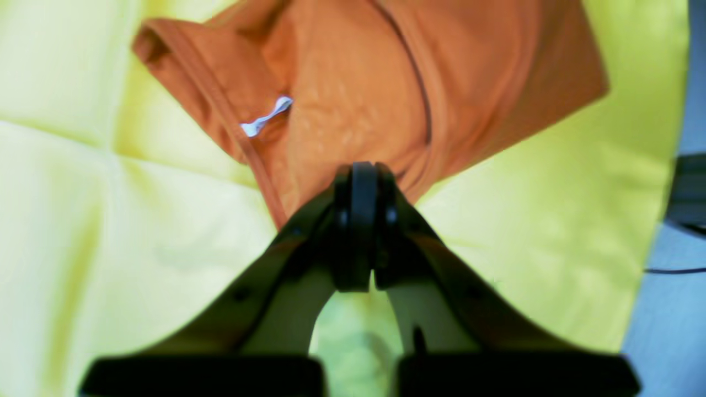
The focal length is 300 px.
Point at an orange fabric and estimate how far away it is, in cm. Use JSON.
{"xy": [422, 80], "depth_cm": 19.3}
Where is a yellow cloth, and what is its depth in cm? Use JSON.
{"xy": [135, 226], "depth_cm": 19.9}
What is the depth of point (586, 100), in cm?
19.9
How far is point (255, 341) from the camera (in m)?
0.056
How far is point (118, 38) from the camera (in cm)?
19.0
